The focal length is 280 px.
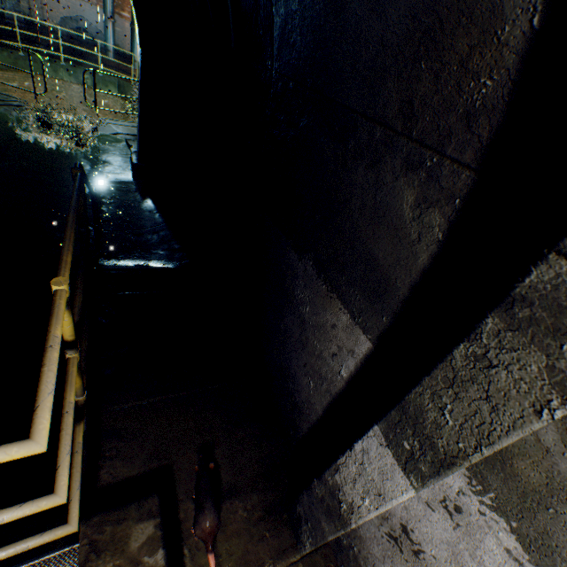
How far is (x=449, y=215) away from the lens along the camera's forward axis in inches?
42.4

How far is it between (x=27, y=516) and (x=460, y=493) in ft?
10.1

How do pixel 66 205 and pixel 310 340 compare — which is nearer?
pixel 310 340

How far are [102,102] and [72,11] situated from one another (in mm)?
4555

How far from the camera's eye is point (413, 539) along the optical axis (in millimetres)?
1339

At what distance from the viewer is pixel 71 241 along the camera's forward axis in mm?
1511

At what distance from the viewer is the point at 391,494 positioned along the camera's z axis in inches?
45.9

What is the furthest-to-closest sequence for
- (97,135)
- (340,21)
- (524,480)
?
(97,135) → (340,21) → (524,480)

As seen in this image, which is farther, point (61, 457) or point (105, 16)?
point (105, 16)

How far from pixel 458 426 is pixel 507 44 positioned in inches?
44.5

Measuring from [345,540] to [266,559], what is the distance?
1.65 ft

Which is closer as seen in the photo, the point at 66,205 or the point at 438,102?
the point at 438,102

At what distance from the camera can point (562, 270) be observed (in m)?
0.63

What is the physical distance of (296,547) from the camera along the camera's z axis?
5.98 ft

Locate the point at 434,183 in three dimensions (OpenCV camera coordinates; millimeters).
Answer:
(590, -389, 1107)

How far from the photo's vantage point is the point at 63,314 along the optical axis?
119cm

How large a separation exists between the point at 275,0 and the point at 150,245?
393cm

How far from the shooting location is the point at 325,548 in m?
1.87

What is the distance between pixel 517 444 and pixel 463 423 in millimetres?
252

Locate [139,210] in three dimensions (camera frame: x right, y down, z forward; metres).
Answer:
(-2.86, -1.45, 5.62)

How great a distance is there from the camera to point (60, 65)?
1273 centimetres

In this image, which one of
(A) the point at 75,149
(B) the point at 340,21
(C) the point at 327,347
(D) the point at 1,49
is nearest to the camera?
(B) the point at 340,21

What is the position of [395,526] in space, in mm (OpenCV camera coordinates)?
(564, 1225, 1428)
